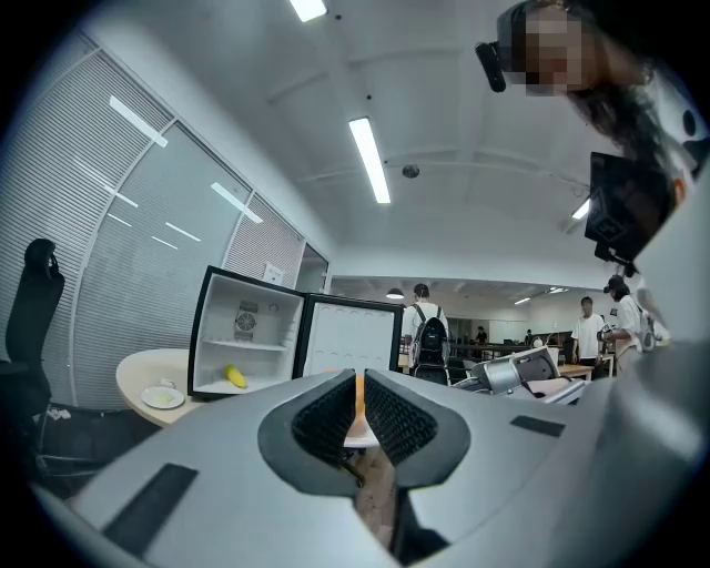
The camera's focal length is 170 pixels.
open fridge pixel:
(250, 334)
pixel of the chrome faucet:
Chrome faucet not found.
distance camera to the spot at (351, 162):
2.06 metres.
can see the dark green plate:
No.
